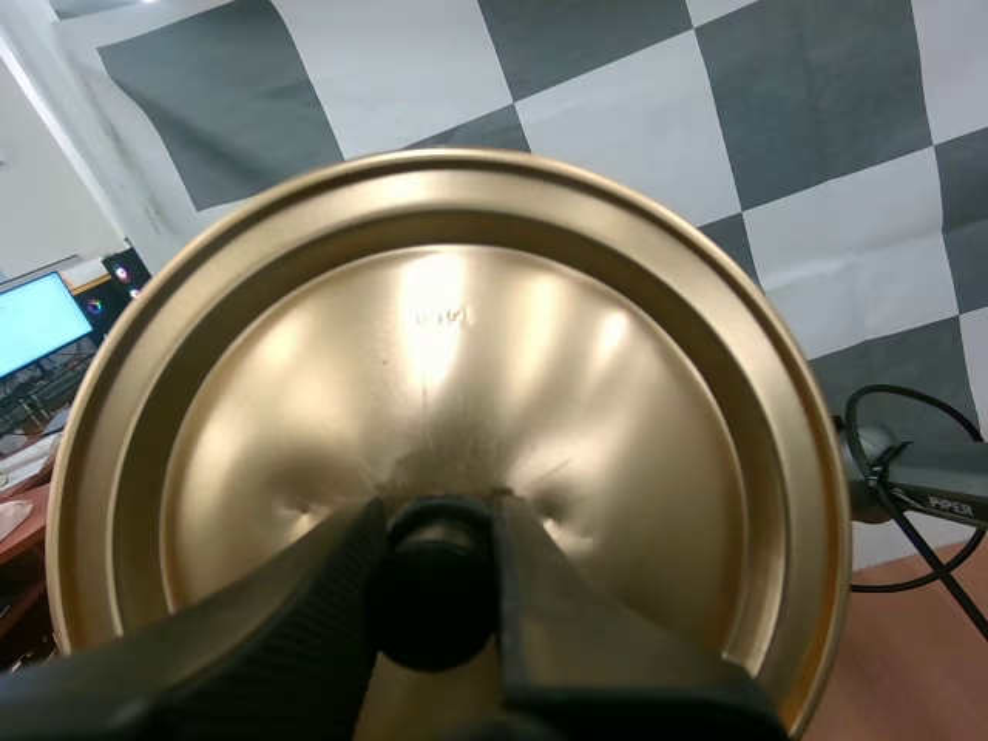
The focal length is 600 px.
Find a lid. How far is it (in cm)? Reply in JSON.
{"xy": [409, 324], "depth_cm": 15.1}
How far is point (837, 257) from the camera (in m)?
0.541
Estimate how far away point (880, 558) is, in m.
0.615
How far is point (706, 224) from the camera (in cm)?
53.9
